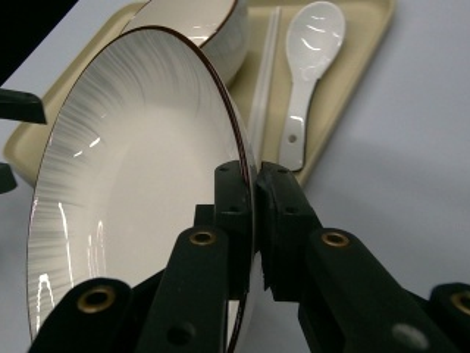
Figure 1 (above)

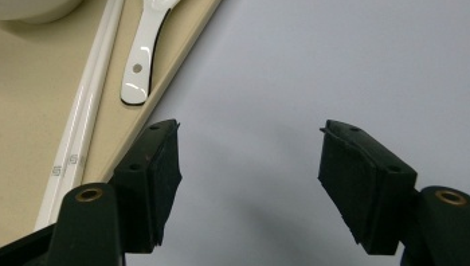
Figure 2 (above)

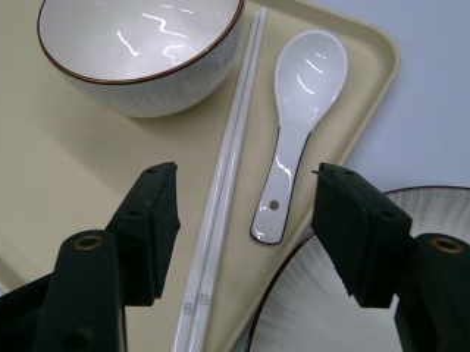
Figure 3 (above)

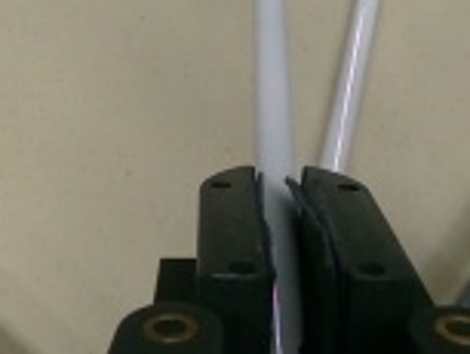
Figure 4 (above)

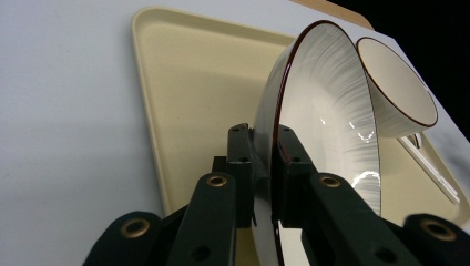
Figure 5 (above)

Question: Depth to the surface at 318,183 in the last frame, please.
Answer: Around 72 mm.

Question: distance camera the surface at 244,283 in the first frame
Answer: Around 81 mm.

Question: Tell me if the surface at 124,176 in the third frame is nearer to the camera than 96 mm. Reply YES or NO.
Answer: NO.

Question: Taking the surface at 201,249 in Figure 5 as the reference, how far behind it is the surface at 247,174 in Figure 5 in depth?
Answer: Around 30 mm.

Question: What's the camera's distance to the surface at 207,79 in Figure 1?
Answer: Around 147 mm.

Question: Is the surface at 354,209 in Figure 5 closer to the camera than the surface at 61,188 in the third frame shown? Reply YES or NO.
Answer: YES.

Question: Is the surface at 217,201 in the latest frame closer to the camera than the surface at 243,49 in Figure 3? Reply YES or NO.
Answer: YES.

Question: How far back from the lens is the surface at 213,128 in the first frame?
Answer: Around 164 mm.

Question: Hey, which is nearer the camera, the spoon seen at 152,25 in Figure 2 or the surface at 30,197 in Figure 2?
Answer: The surface at 30,197 in Figure 2.

